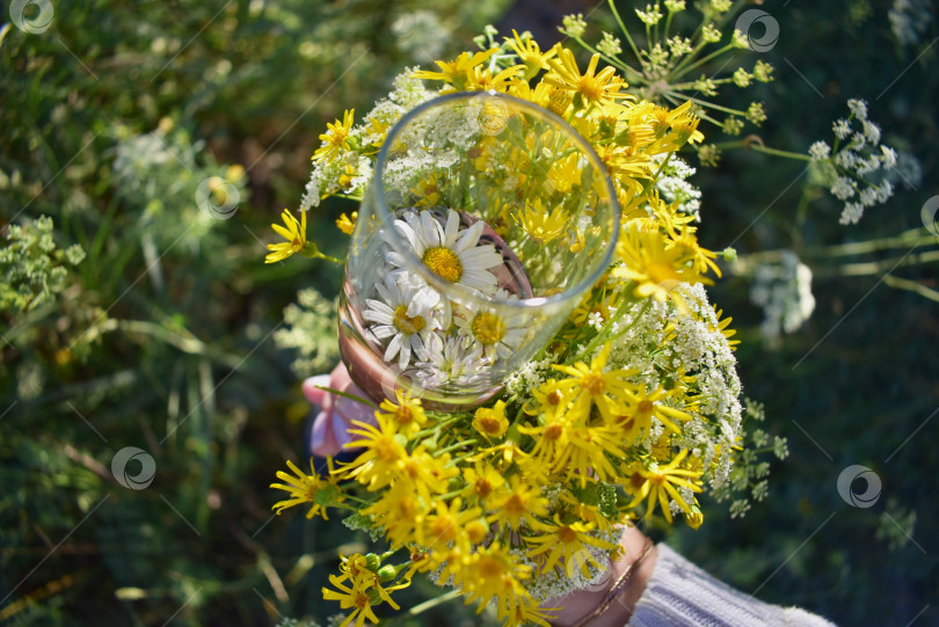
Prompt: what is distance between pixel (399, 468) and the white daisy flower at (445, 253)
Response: 3.0 inches.

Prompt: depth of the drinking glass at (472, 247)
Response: 11.9 inches.

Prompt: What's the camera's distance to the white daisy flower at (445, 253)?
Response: 11.8 inches.

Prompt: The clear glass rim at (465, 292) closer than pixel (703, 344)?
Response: Yes.

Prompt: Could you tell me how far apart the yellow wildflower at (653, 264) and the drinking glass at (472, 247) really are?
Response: 2.5 inches.

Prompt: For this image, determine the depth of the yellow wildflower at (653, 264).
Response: 10.6 inches.

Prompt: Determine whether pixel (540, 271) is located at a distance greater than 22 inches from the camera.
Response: No.

